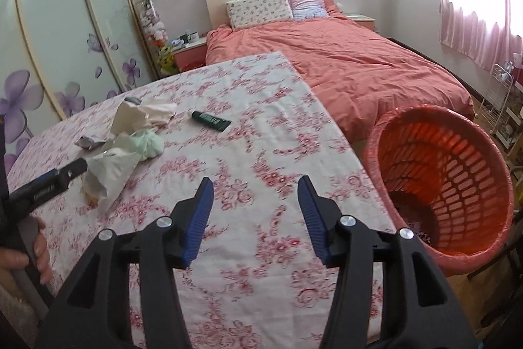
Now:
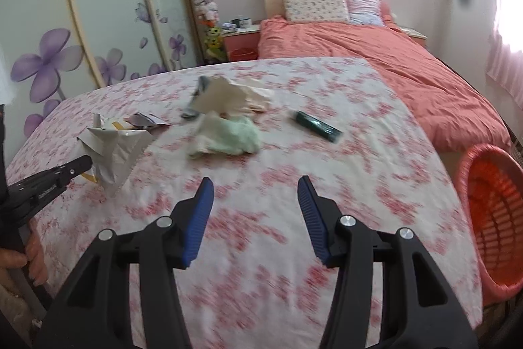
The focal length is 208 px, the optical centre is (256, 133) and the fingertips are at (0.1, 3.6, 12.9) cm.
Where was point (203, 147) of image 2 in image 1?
[116, 159]
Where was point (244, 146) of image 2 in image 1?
[148, 153]
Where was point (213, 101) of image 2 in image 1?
[123, 123]
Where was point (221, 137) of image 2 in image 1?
[131, 149]
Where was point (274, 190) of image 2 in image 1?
[166, 177]
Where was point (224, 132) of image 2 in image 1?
[132, 145]
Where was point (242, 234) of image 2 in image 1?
[143, 213]
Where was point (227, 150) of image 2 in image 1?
[138, 156]
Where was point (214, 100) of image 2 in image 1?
[123, 122]
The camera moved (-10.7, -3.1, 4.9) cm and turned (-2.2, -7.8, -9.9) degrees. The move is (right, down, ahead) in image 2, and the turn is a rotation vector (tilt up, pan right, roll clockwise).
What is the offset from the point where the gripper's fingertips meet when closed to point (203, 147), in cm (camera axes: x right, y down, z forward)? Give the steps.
Same point in image 1: (116, 159)
Lens distortion: too large to triangulate
Depth ~ 25.1 cm
Right of the camera ~ -6.6 cm
Down from the camera ~ 1.7 cm
From the fingertips = (right, down, depth) - fingertips = (-6.6, 1.7, 25.1) - (0.1, 3.6, 12.9) = (-6.7, -1.9, 12.2) cm
Would the fingertips close on that exact spot? no
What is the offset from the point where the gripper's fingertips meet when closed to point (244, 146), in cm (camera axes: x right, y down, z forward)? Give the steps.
Same point in image 1: (148, 153)
Lens distortion: too large to triangulate
Depth ~ 25.1 cm
Right of the camera = (x - centre x) * depth / focal length = (244 - 256) * 25.1 / 208 = -1.4 cm
Down from the camera = (y - centre y) * depth / focal length = (146 - 133) * 25.1 / 208 = 1.6 cm
From the fingertips = (right, down, depth) - fingertips = (-1.4, 1.6, 25.1) - (0.1, 3.6, 12.9) = (-1.5, -2.0, 12.2) cm
Would the fingertips close on that exact spot? no
